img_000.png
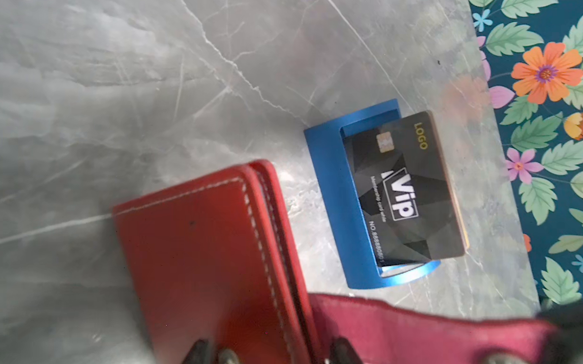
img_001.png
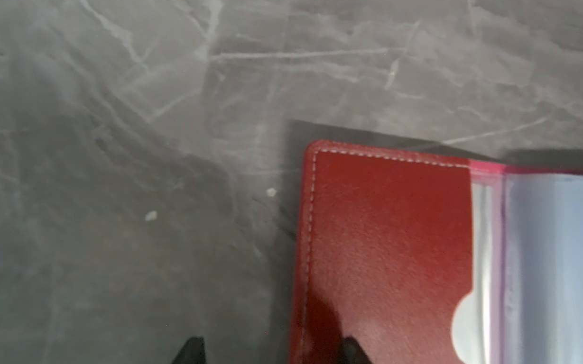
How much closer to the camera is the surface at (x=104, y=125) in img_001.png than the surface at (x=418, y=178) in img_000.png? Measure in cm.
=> 10.1 centimetres
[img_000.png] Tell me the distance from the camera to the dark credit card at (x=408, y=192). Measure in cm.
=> 20.4 centimetres
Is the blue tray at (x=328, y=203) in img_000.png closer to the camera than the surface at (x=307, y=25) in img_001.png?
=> No
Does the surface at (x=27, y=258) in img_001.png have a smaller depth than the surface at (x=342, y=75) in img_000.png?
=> Yes
